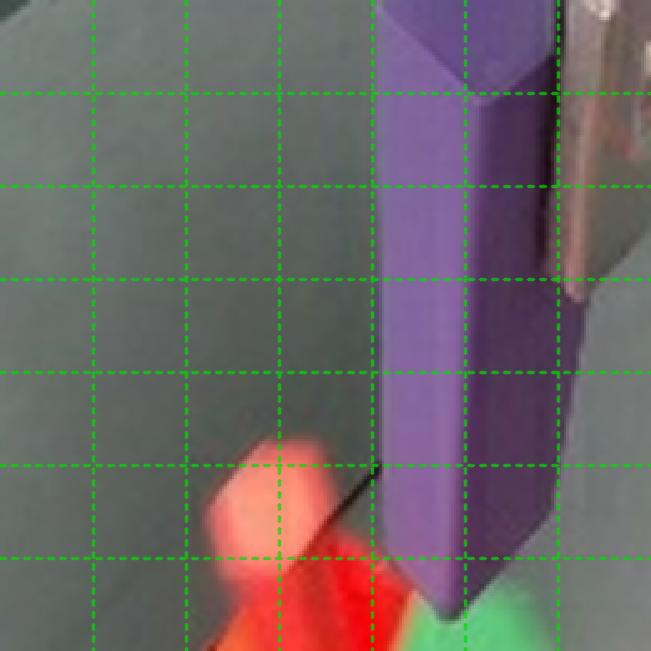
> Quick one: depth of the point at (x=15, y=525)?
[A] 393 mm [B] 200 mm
A
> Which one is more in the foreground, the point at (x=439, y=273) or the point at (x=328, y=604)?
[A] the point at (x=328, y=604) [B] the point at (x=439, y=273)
B
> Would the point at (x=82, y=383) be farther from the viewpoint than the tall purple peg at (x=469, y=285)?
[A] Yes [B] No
A
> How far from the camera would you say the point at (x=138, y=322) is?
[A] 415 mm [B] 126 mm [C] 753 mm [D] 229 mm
A
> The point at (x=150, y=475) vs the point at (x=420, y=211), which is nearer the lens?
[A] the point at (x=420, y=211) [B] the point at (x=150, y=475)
A
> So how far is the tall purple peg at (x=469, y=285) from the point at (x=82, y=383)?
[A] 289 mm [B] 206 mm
A
